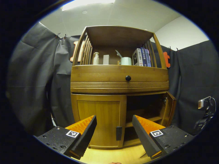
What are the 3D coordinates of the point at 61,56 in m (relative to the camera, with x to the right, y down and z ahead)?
(-0.546, -0.329, 0.655)

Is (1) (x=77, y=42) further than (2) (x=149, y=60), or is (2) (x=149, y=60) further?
(1) (x=77, y=42)

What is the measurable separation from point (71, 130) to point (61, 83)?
0.76m

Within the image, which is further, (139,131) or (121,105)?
(121,105)

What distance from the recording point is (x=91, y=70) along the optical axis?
32.2 cm

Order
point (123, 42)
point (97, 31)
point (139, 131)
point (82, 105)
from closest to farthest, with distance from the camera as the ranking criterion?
point (139, 131) < point (82, 105) < point (97, 31) < point (123, 42)

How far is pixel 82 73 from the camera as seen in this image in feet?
1.05

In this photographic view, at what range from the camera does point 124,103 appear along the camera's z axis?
323 millimetres

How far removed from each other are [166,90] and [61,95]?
923 millimetres

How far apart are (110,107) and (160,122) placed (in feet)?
1.25

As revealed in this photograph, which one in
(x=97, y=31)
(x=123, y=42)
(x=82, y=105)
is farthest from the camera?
(x=123, y=42)

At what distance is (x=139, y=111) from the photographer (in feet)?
1.76

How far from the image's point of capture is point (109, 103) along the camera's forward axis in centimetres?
32.2

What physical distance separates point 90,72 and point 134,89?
0.23 metres

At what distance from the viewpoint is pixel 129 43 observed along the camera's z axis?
642 millimetres

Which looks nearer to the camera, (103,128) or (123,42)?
(103,128)

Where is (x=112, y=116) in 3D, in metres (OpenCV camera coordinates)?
(0.012, 0.192, 0.326)

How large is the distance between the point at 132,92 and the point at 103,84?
140mm

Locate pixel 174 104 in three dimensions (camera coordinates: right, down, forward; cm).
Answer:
(35.8, 14.5, 26.8)

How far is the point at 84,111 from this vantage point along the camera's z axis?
0.32 meters

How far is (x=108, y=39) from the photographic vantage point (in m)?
0.59

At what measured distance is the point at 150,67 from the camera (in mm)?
333

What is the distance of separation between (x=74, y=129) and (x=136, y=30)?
708mm
